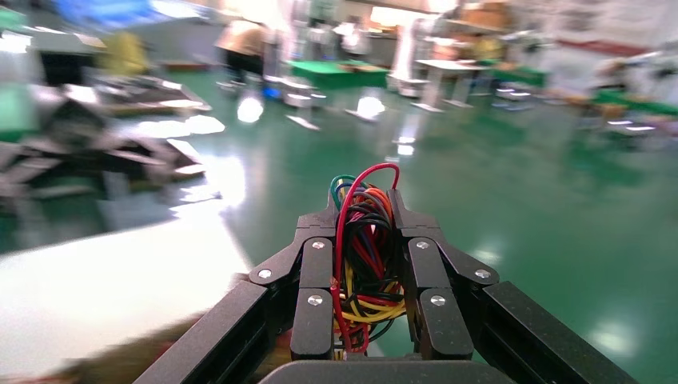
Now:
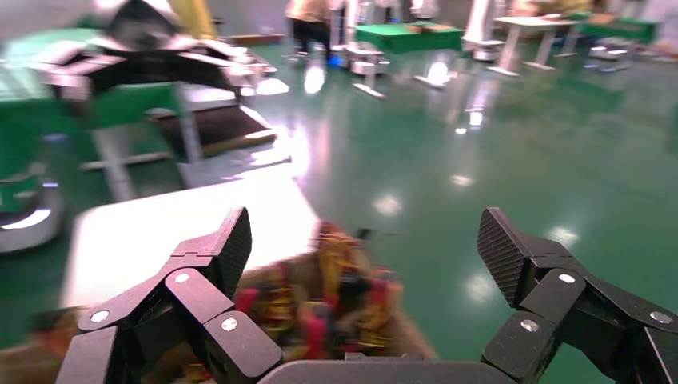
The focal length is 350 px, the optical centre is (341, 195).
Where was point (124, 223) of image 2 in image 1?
[33, 272]
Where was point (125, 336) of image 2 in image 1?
on the gripper
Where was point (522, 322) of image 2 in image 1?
on the gripper
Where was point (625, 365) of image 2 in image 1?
on the gripper
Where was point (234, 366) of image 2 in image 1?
on the gripper
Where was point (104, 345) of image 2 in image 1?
on the gripper
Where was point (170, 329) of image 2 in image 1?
on the gripper
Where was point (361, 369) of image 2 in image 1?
on the gripper
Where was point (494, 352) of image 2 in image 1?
on the gripper
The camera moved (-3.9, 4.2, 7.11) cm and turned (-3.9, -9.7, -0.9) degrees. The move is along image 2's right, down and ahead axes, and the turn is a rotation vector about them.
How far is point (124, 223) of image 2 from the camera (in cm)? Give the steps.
In image 1: (33, 272)
Lens distortion: small
Without the rotation = (33, 272) rotated by (3.9, 9.7, 0.9) degrees = (127, 236)
Shift in y = 236 - 223 = 13 px
Pixels from centre = 236 - 195 = 41 px
Depth = (focal length * move down - pixels from centre * move ahead) / shift = (350 * 4.2 - 41 * 7.11) / 13 = (1470 - 291.51) / 13 = 1178.49 / 13 = 90.7 cm
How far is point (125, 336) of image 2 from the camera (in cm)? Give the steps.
In image 1: it moves with the camera, so can't triangulate
Estimated depth ~ 8.5 cm
